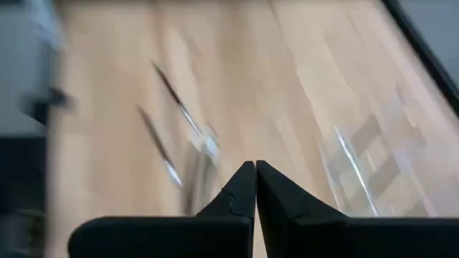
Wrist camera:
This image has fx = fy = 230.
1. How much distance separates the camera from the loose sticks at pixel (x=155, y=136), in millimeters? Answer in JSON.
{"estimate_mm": 359}
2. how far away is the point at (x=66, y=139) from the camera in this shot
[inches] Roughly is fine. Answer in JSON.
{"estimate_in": 13}
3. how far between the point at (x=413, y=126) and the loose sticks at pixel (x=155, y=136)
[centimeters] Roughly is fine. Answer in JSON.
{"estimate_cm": 47}
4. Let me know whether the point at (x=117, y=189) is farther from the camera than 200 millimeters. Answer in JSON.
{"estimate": true}
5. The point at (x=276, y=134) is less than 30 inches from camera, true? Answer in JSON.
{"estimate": true}
